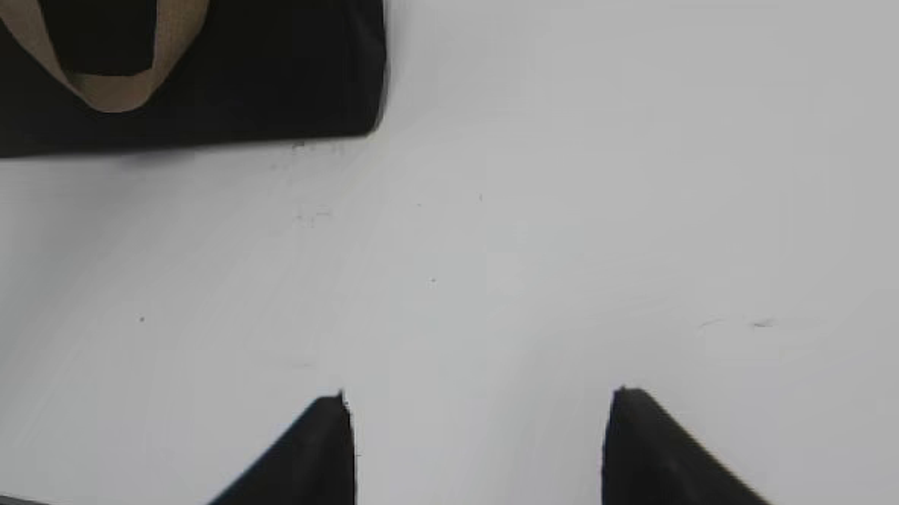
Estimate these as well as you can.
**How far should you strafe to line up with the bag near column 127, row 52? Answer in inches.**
7.2 in to the left

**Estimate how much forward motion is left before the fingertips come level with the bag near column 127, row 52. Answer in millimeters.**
324 mm

